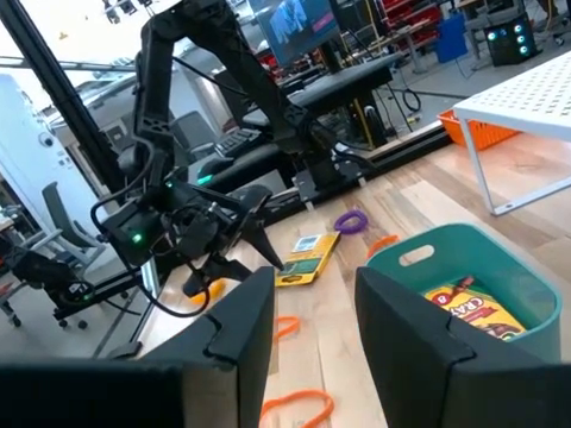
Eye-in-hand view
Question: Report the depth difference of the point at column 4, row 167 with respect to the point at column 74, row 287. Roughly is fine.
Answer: ~247 cm

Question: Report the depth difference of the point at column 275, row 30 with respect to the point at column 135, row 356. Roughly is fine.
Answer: ~73 cm

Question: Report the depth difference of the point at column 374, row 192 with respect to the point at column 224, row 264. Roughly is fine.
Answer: ~15 cm

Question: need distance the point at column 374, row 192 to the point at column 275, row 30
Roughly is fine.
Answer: ~83 cm

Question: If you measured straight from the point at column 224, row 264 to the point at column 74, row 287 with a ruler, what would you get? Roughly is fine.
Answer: ~46 cm

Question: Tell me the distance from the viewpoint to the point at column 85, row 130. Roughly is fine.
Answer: ~69 cm

